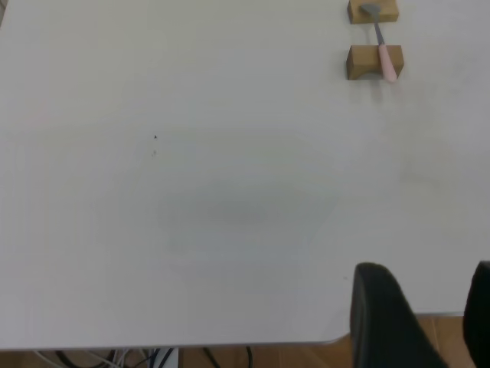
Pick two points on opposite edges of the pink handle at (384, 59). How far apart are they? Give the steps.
Physical size: about 4.9 cm
Edges: (379, 44), (392, 82)
Size in pixels = sqrt((392 - 379)^2 + (82 - 44)^2) = 40 px
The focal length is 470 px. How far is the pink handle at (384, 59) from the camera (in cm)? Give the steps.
Distance from the camera = focal length * physical size / size in pixels = 470 * 4.9 / 40 = 57.6 cm
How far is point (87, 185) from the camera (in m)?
0.515
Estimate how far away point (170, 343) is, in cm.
44.5
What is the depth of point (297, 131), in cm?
54.5
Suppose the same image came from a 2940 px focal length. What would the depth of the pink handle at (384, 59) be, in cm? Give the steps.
Distance from the camera = focal length * physical size / size in pixels = 2940 * 4.9 / 40 = 360.2 cm
